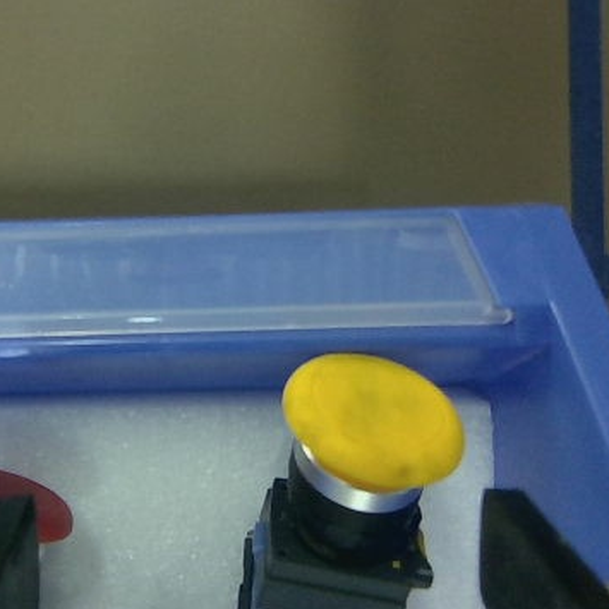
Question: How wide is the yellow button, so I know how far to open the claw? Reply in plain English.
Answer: The yellow button has a width of 3.8 centimetres.

